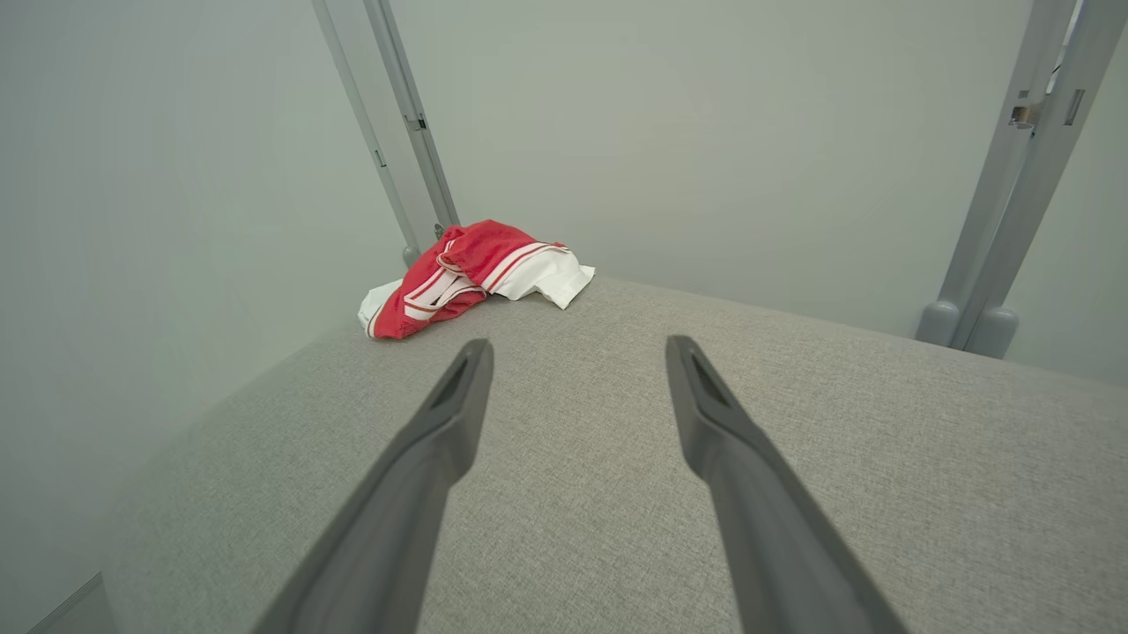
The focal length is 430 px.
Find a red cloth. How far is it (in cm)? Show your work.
Pixel: (479, 252)
Opposite edges: (370, 327), (518, 229)
Size in pixels = sqrt((518 - 370)**2 + (327 - 229)**2) = 178 px
Real size ~ 19.4 cm
Depth = focal length * real size / size in pixels = 430 * 19.4 / 178 = 46.9 cm
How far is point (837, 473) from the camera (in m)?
0.238
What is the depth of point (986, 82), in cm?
40.9
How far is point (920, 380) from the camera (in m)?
0.289
